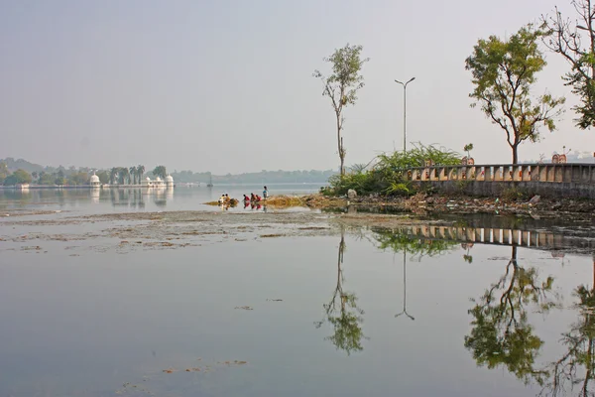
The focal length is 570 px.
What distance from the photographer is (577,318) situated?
737 centimetres

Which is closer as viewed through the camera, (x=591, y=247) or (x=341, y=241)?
(x=591, y=247)

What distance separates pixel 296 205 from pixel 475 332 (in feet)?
101

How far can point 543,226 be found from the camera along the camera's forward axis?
1850cm

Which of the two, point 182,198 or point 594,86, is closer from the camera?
point 594,86

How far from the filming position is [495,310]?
7812 mm

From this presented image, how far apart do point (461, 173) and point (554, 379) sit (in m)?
30.1

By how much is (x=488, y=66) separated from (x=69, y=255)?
3218cm

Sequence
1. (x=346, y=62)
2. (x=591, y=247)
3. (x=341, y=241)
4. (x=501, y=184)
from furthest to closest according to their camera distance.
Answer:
(x=346, y=62), (x=501, y=184), (x=341, y=241), (x=591, y=247)

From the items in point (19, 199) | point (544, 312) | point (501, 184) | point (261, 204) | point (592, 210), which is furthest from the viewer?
point (19, 199)

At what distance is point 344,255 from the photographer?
13180mm

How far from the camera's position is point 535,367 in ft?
18.7

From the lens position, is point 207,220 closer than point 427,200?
Yes

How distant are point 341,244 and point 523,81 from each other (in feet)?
92.9

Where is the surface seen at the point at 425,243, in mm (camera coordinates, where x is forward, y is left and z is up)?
(15070, -3386, -1190)

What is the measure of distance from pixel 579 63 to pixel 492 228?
1072cm

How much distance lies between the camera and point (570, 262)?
37.9ft

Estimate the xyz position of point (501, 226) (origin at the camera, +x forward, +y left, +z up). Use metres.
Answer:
(18.94, -6.75, -0.94)

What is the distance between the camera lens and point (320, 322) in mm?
7332

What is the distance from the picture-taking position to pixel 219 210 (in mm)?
31812

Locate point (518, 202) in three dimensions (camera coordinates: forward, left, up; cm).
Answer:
(2812, -1086, -22)

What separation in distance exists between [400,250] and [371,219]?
9390mm

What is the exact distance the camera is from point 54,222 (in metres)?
24.4
